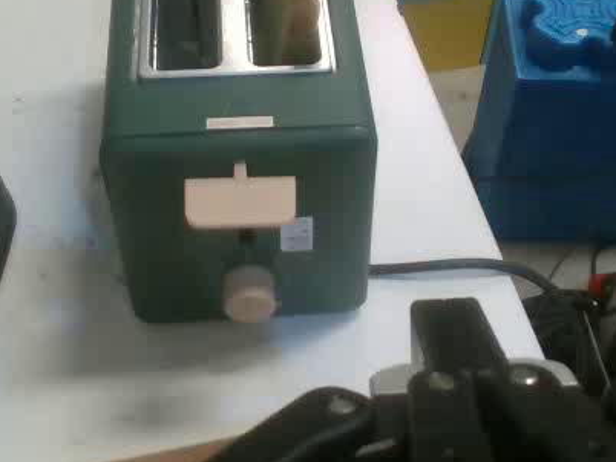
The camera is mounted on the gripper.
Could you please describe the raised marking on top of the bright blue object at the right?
It has a raised pattern of curved, winding lines on its top.

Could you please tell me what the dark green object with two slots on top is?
It is a two-slot toaster.

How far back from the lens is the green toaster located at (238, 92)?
Roughly 427 millimeters.

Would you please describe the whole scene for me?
A dark green toaster with a beige lever and knob sits on a white, somewhat marked table, with a dark cord running off to the right. A bright blue object stands beyond the table's edge, and the dark parts of a gripper show at the bottom of the photo.

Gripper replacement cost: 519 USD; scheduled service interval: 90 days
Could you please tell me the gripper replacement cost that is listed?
The listed gripper replacement cost is 519 USD.

